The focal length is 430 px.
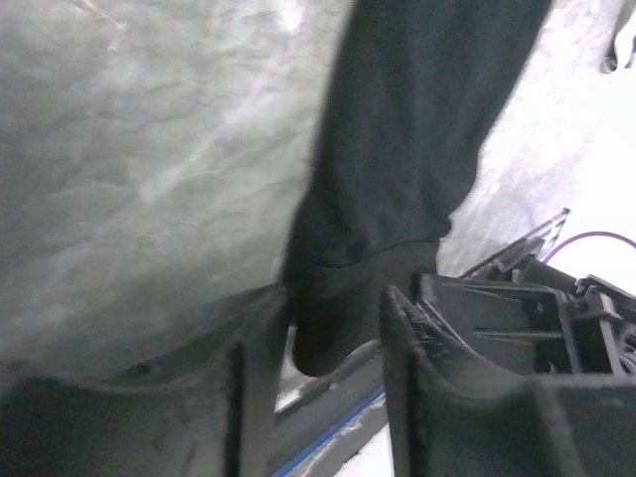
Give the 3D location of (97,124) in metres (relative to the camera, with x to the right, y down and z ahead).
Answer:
(-0.041, -0.021, 0.082)

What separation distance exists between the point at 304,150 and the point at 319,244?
33mm

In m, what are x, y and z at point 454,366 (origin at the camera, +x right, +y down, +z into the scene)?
(0.025, 0.023, 0.077)

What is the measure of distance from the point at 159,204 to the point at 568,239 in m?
0.743

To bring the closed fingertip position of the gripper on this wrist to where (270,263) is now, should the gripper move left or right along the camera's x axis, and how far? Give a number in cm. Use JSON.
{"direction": "left", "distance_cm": 1.9}

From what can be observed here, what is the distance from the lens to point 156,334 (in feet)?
0.384

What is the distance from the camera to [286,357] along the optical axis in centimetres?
17.6

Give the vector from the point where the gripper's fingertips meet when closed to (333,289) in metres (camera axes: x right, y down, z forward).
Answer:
(0.001, 0.000, 0.004)

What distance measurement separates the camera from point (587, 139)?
1.712 ft

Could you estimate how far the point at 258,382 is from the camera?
10.3 cm

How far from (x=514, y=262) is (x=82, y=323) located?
43.0 centimetres

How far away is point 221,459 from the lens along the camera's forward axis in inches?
2.95

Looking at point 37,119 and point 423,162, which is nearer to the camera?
point 37,119

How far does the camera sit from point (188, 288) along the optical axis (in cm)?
11.8

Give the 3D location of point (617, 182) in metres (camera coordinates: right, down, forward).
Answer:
(0.466, -0.088, 0.632)

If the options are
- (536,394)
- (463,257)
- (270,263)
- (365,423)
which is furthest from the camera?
(463,257)

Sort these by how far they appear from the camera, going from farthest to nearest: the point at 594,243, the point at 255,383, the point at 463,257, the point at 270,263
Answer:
the point at 594,243
the point at 463,257
the point at 270,263
the point at 255,383

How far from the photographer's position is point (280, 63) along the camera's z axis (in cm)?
10.8

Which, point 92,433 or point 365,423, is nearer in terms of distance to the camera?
point 92,433

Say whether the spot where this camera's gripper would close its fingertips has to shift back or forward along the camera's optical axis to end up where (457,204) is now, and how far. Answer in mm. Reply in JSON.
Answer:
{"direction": "forward", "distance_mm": 46}

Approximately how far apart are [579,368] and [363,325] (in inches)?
3.81

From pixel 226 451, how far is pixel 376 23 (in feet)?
0.375

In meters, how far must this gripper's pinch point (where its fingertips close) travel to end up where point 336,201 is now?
0.032

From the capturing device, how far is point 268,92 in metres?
0.109

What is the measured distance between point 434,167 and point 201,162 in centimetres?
10.2

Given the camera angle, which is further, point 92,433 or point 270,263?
point 270,263

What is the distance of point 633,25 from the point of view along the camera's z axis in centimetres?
36.5
